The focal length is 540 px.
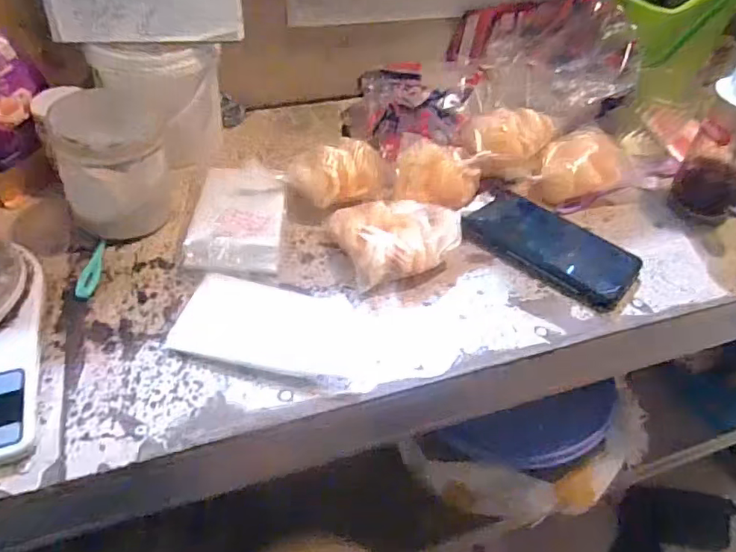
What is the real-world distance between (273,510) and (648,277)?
51.9 cm

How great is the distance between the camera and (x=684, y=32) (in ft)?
1.992

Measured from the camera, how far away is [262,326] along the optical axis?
0.447m

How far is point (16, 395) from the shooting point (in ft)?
1.213

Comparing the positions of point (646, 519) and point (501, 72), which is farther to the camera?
point (646, 519)

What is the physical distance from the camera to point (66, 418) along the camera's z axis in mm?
377

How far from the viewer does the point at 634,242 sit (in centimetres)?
54.8

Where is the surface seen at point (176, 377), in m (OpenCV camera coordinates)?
(-0.145, 0.077, 0.409)

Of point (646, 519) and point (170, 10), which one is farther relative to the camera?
point (646, 519)

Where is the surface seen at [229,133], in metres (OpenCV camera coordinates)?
(-0.163, -0.168, 0.633)

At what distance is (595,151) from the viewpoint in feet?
1.829

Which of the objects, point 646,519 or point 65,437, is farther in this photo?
point 646,519

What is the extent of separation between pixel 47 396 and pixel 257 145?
34.7cm

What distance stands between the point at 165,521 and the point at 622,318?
552 millimetres

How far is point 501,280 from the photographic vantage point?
1.623 ft

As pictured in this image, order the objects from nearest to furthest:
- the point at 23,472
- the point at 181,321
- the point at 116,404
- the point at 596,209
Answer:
the point at 23,472 < the point at 116,404 < the point at 181,321 < the point at 596,209

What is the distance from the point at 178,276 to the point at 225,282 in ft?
0.157

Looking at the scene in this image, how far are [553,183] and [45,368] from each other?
49.1 cm

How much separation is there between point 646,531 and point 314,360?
0.990 meters

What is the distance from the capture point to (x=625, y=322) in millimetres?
466

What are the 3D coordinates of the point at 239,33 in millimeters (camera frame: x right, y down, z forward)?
(-120, -226, 500)

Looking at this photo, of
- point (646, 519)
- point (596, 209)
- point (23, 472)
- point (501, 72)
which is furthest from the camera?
point (646, 519)

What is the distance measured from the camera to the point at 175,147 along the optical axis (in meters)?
0.517
